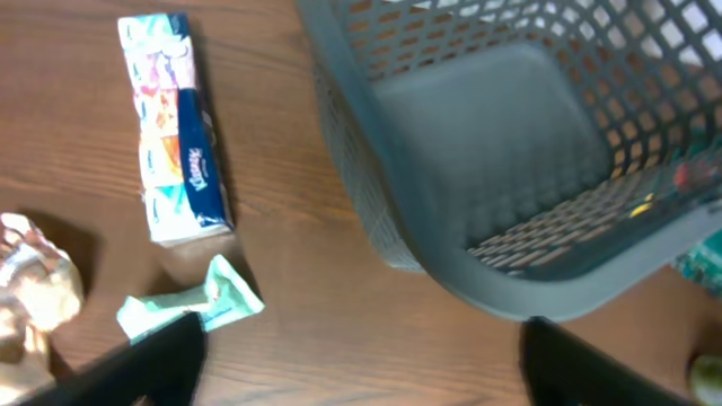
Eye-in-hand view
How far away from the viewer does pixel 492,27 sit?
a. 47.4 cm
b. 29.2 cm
a
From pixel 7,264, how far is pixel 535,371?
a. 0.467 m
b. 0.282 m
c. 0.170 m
a
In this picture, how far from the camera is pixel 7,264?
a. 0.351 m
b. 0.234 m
a
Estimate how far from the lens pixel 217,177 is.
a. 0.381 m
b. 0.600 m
a
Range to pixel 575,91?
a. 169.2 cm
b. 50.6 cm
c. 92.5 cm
b
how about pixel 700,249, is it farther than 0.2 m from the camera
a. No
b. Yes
b
